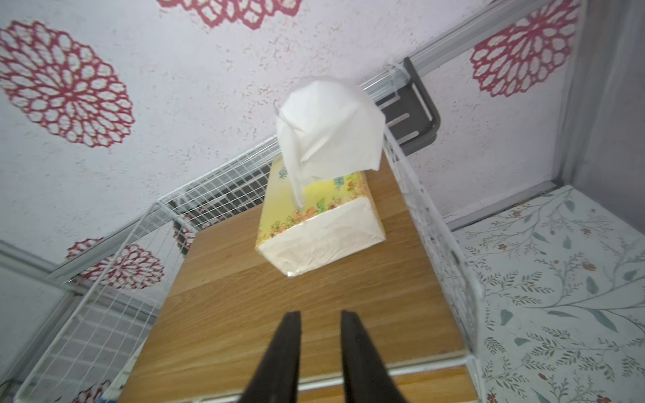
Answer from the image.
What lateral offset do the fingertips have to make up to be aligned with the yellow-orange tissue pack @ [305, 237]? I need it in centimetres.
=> 1.2 to the left
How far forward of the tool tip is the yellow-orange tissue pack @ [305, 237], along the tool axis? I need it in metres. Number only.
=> 0.075
